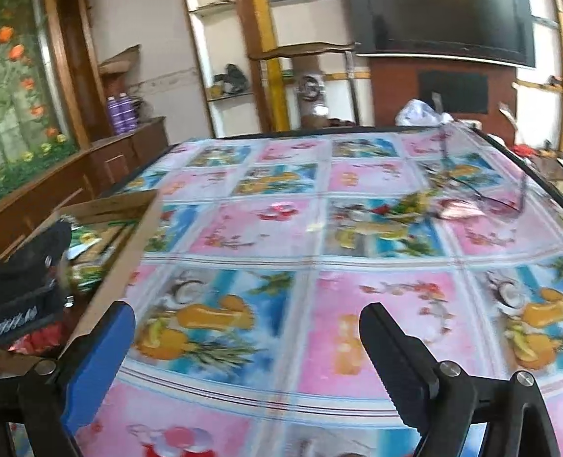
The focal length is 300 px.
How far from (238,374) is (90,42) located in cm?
178.6

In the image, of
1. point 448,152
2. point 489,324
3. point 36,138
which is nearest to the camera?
point 489,324

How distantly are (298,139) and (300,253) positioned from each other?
42.9 cm

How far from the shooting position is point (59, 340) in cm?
17.0

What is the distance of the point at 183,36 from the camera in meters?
1.445

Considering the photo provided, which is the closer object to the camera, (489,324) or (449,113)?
(489,324)

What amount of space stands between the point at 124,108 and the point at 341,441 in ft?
5.603

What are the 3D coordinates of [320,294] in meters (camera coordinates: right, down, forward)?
(0.033, 0.056, 0.251)

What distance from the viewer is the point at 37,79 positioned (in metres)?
0.936

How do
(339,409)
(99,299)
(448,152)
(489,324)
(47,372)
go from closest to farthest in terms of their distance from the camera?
1. (47,372)
2. (339,409)
3. (489,324)
4. (99,299)
5. (448,152)

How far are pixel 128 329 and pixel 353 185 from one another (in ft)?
1.248

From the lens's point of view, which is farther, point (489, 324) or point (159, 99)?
point (159, 99)

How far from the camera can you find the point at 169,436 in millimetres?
148

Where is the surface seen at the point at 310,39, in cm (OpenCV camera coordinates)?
(18.7, -102.9, 141.7)

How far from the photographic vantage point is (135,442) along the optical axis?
141 mm

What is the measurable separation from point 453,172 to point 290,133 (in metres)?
0.422

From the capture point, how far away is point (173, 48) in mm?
1487

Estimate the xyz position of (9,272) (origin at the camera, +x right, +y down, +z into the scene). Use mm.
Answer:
(-108, 19, 83)

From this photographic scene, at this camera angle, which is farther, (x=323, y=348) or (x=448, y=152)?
(x=448, y=152)

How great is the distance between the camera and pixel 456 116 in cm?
152.2

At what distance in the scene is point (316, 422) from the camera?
15.4cm

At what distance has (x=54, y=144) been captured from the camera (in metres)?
1.065

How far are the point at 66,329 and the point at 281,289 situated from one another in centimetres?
18.4
